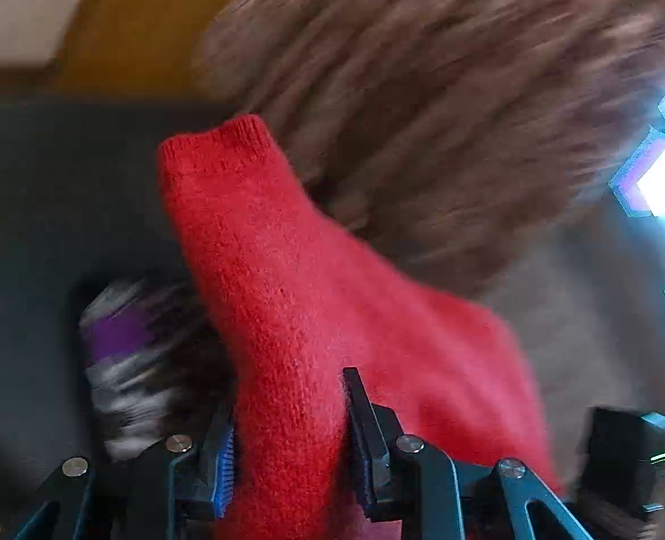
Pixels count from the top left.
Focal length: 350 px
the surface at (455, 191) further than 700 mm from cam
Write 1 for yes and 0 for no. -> 0
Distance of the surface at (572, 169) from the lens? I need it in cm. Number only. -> 34.9
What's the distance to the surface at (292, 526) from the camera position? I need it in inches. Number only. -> 2.8
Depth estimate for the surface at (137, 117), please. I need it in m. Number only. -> 0.354
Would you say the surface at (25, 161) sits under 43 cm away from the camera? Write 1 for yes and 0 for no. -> 1
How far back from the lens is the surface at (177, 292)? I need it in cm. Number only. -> 17.3
